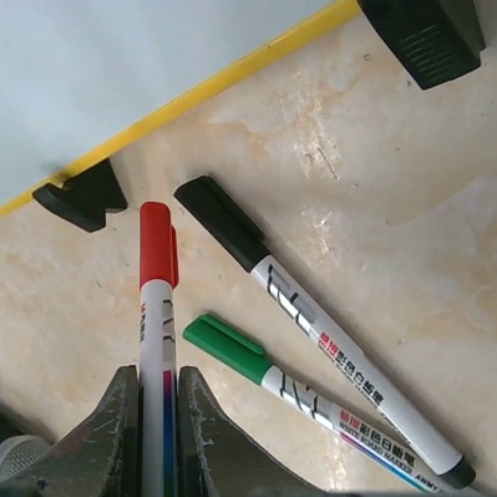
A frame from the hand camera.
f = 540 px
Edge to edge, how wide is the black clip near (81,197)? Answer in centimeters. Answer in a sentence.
The black clip near (81,197) measures 3.1 centimeters across.
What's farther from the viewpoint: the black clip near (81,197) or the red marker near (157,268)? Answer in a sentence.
Measured from the camera, the farther of the black clip near (81,197) and the red marker near (157,268) is the black clip.
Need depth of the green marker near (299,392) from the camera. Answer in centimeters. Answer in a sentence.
The camera sees the green marker near (299,392) at a depth of 20.8 centimeters.
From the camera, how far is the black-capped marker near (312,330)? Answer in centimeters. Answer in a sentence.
From the lens, the black-capped marker near (312,330) is about 18.7 centimeters away.
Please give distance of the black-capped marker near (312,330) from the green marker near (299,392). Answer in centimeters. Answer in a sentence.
The distance separating the black-capped marker near (312,330) and the green marker near (299,392) is roughly 3.3 centimeters.
